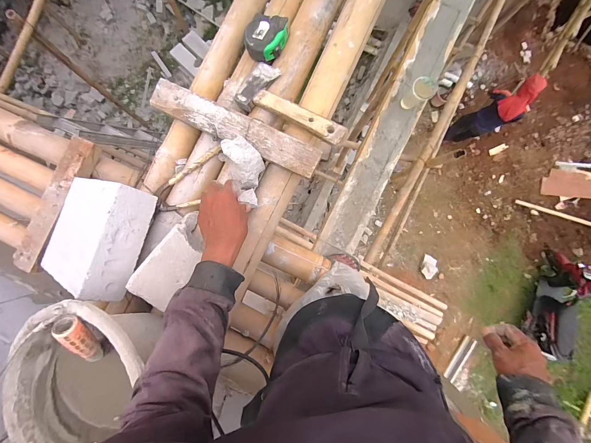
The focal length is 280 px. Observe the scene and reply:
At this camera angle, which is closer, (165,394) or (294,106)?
(165,394)

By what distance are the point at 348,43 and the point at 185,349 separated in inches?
23.66

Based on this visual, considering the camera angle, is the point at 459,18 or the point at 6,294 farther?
the point at 459,18

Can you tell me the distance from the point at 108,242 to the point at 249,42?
0.444 metres

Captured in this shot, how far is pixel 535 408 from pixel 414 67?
1.311 m

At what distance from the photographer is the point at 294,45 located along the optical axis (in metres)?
0.557

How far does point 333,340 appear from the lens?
381 mm

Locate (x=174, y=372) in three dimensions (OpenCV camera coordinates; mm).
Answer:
(-137, 171, 306)

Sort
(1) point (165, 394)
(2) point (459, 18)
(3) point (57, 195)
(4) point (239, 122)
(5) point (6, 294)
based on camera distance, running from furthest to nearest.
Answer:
1. (2) point (459, 18)
2. (5) point (6, 294)
3. (3) point (57, 195)
4. (4) point (239, 122)
5. (1) point (165, 394)

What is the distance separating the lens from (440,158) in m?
2.142

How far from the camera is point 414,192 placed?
2.437 m

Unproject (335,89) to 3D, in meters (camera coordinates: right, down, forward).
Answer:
(0.077, -0.261, 0.558)

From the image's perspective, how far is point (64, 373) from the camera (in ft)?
1.451

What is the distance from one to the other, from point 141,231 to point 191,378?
290 millimetres

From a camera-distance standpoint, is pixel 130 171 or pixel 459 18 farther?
pixel 459 18

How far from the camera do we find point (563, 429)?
36.8 centimetres

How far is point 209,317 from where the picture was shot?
0.355 metres

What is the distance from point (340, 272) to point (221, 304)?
32.4 cm

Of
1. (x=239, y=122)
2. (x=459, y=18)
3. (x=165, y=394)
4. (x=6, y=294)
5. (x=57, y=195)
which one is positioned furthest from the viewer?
(x=459, y=18)

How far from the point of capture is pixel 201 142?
56.0 cm

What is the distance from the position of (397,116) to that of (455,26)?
0.470 m

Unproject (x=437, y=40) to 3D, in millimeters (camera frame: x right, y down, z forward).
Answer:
(628, -811, 1280)

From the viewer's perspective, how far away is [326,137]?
1.648 feet
